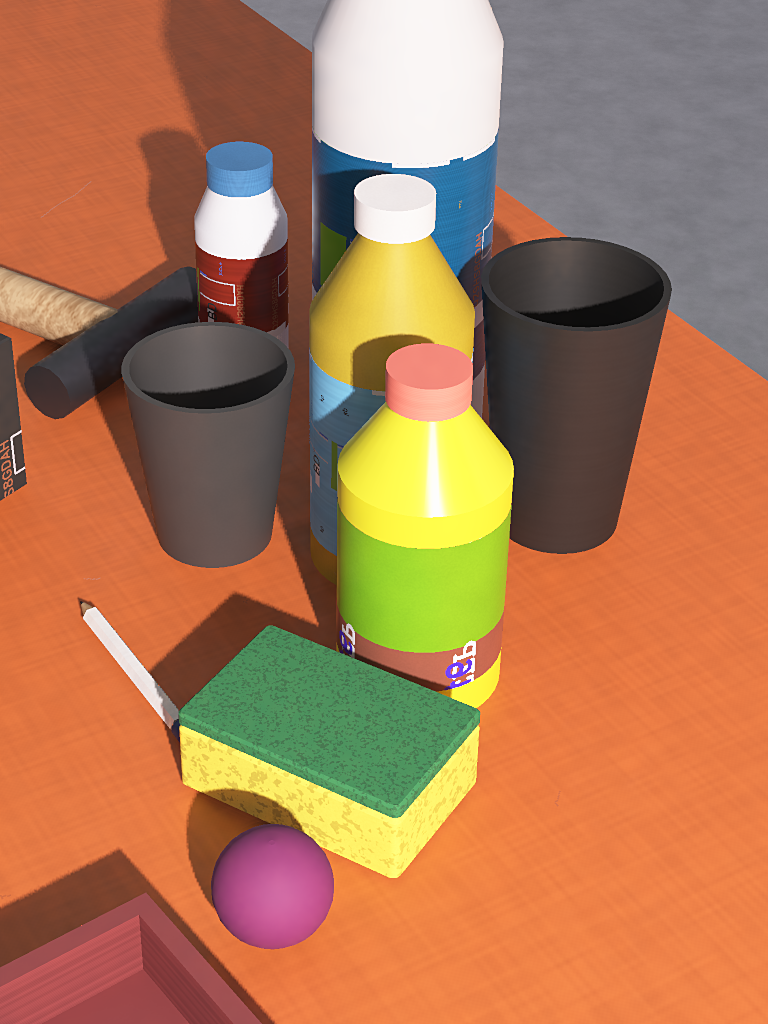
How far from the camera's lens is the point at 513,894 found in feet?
2.188

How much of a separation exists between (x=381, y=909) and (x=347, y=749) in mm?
54

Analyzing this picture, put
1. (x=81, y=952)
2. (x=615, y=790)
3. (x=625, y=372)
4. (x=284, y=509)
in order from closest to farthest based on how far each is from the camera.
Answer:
(x=81, y=952)
(x=615, y=790)
(x=625, y=372)
(x=284, y=509)

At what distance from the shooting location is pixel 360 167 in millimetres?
780

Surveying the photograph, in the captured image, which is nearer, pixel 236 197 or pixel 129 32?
pixel 236 197

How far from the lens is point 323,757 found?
0.668 m

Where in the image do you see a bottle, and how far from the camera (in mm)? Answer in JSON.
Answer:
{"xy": [425, 531], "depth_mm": 683}

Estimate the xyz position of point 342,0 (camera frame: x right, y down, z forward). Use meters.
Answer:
(-0.016, -0.196, 0.761)

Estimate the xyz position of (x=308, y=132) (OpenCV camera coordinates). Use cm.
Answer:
(-4.3, -21.9, 114.2)

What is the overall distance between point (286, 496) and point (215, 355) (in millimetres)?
75

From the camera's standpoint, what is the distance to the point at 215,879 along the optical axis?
2.076ft

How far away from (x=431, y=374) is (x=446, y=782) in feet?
0.459

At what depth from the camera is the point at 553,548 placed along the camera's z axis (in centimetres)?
81.9

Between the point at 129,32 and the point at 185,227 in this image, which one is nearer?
the point at 185,227

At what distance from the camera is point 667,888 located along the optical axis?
670 mm

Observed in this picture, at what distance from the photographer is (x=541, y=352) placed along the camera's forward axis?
75.6cm

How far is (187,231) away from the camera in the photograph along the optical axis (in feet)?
3.418

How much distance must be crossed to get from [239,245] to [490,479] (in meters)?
0.252
